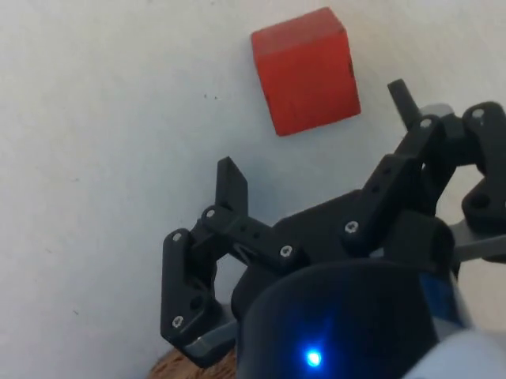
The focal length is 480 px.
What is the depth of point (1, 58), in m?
0.29
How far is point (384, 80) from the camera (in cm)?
31.0
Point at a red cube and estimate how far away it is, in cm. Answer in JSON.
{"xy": [303, 55], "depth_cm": 24.5}
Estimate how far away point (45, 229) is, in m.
0.36
